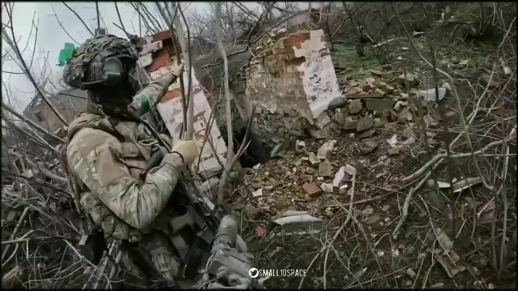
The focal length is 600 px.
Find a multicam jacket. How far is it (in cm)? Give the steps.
Position in the image: (119, 167)
Edges: (124, 239), (136, 96)
Span in the image = sqrt((136 - 124)^2 + (239 - 96)^2) = 144 px
Real span ≈ 49.4 cm
Distance from the camera = focal length * real span / span in the image = 600 * 49.4 / 144 = 205.8 cm
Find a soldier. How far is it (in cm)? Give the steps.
Position in the image: (122, 150)
Edges: (95, 36), (170, 281)
Span in the image = sqrt((170 - 95)^2 + (281 - 36)^2) = 256 px
Real span ≈ 90.2 cm
Distance from the camera = focal length * real span / span in the image = 600 * 90.2 / 256 = 211.4 cm
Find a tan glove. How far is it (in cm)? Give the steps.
Position in the image: (183, 151)
Edges: (165, 162), (195, 145)
Span in the image = sqrt((195 - 165)^2 + (162 - 145)^2) = 34 px
Real span ≈ 12.2 cm
Distance from the camera = focal length * real span / span in the image = 600 * 12.2 / 34 = 215.3 cm
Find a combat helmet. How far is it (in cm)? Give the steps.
Position in the image: (99, 62)
Edges: (63, 79), (134, 45)
Span in the image = sqrt((134 - 63)^2 + (79 - 45)^2) = 79 px
Real span ≈ 27.7 cm
Distance from the camera = focal length * real span / span in the image = 600 * 27.7 / 79 = 210.4 cm
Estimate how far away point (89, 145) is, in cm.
202.3
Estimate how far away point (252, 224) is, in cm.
314.5
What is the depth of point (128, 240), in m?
2.149
